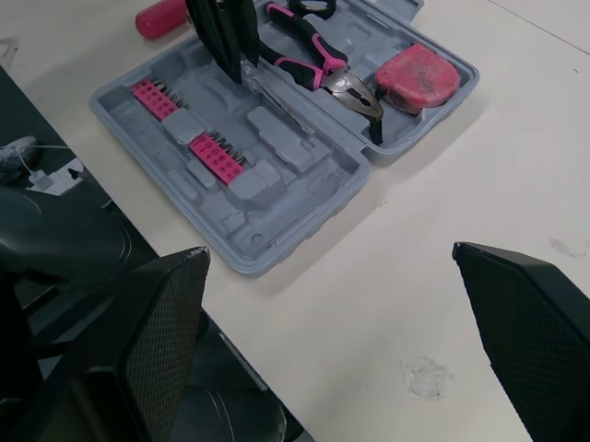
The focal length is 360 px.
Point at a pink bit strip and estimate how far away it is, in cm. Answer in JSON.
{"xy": [204, 146], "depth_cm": 27.2}
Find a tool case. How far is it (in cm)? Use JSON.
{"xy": [306, 169], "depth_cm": 27.0}
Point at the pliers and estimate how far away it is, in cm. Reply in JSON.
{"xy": [333, 77], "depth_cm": 30.3}
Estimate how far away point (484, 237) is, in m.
0.26
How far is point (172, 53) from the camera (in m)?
0.31
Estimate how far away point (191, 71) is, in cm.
31.7
